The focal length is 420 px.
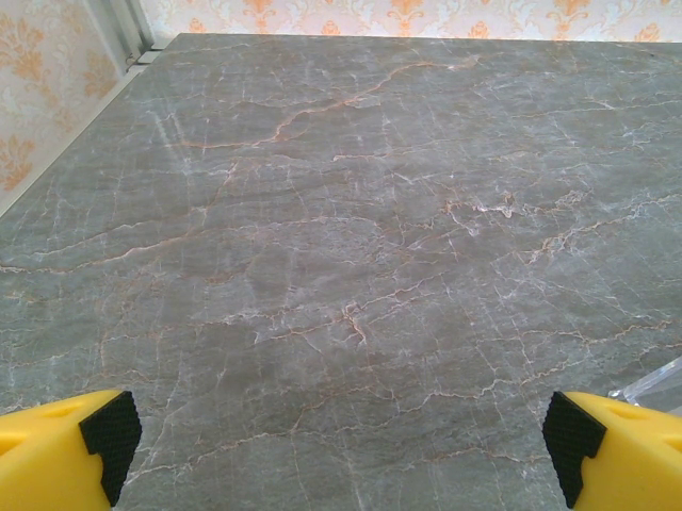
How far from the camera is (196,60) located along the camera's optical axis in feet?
1.232

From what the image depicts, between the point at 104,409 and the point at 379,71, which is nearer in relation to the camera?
the point at 104,409

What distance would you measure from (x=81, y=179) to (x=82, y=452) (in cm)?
25.0

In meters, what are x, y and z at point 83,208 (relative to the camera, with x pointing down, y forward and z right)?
(-0.030, 0.257, -0.156)

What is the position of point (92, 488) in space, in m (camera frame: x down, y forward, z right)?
(0.044, 0.078, -0.046)

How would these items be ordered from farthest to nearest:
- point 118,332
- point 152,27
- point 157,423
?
point 152,27 → point 118,332 → point 157,423

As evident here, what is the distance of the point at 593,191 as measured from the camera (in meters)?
0.239

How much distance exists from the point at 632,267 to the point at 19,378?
29.2 cm

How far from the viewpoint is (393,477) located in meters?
0.152

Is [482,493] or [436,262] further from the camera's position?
[436,262]

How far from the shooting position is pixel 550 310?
0.192m

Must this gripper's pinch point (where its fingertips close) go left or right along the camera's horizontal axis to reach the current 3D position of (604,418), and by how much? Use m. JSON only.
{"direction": "right", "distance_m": 0.048}

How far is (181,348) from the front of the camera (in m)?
0.191

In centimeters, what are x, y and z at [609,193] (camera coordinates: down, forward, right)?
(-3.6, 23.7, 15.6)

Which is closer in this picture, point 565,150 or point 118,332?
point 118,332

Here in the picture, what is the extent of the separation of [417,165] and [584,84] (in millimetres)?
160

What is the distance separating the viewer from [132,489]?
15.5 centimetres

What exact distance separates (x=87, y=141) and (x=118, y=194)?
7.5 centimetres

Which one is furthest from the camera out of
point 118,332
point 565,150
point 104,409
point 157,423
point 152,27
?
point 152,27

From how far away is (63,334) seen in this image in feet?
0.654

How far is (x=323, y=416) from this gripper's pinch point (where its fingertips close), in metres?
0.080

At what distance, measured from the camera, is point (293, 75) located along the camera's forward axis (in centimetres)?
34.7

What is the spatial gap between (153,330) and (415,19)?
355 mm

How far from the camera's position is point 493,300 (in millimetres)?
197

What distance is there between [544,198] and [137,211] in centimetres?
23.9

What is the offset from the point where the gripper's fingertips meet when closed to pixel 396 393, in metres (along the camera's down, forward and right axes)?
(0.021, 0.078, 0.024)

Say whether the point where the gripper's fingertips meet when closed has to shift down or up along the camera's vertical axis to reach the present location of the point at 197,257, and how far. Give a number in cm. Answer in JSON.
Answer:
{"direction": "up", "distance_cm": 3.4}
